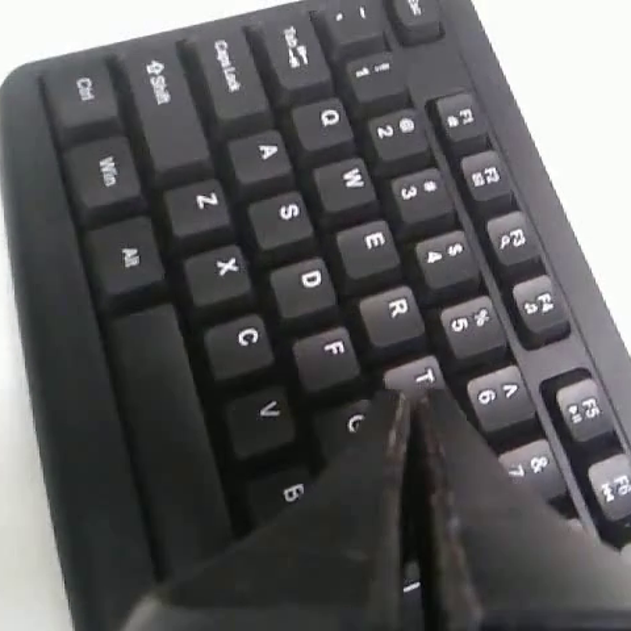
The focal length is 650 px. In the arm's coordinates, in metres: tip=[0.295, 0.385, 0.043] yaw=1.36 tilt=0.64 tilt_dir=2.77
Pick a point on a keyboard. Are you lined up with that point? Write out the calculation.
Keyboard: at (246, 209)
Where the gripper would land, going straight down: (388, 470)
Offset right in the picture ≈ -0.038 m
Offset up in the picture ≈ 0.067 m
Picture right, in the arm's axes = (cos(yaw), sin(yaw)) = (cos(1.36), sin(1.36)) = (0.209, 0.978)
Picture up, in the arm's axes = (-sin(yaw), cos(yaw)) = (-0.978, 0.209)
Move = offset right * picture right + offset up * picture up = -0.038 * (0.209, 0.978) + 0.067 * (-0.978, 0.209) = (-0.073, -0.023) m
New position = tip + move = (0.295, 0.385) + (-0.073, -0.023) = (0.222, 0.362) m
Length of the move = sqrt((-0.073)^2 + (-0.023)^2) = 0.077 m
Lined up (within 0.02 m)? 0.077 >= 0.02, so no
